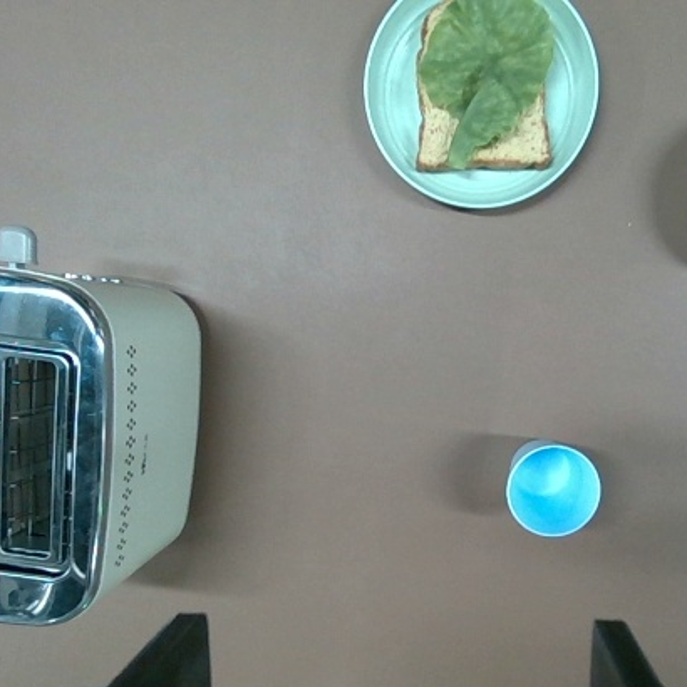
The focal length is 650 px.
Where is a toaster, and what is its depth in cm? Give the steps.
Position in the image: (86, 361)
Endpoints: (51, 273), (51, 622)
Span in the image = 622 - 273 = 349 px
Actual span ≈ 24.9 cm
Distance = focal length * actual span / span in the image = 650 * 24.9 / 349 = 46.4 cm
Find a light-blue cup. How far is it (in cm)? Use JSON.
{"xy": [555, 485], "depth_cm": 61.0}
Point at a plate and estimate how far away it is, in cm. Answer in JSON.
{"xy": [391, 96], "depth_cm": 56.4}
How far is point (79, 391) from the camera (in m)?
0.436
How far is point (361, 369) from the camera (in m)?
0.609
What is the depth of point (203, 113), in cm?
58.1
